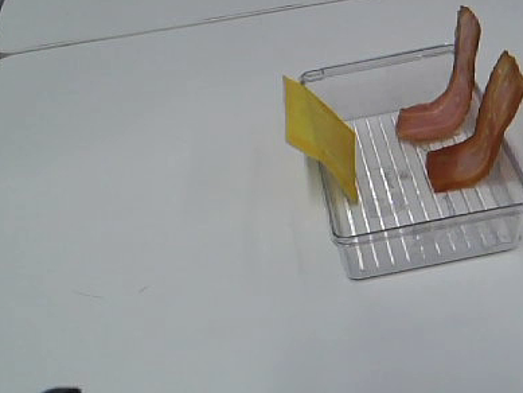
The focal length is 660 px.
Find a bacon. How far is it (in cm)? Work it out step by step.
Pixel: (461, 111)
Endpoints: (417, 143), (481, 32)
Size in the image = √((481 - 417)² + (143 - 32)²) = 128 px
Actual size ≈ 9.5 cm
Depth = focal length · actual size / size in the image = 660 · 9.5 / 128 = 49.0 cm
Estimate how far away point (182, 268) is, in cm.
47.8
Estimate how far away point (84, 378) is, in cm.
42.5
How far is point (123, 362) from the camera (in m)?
0.430
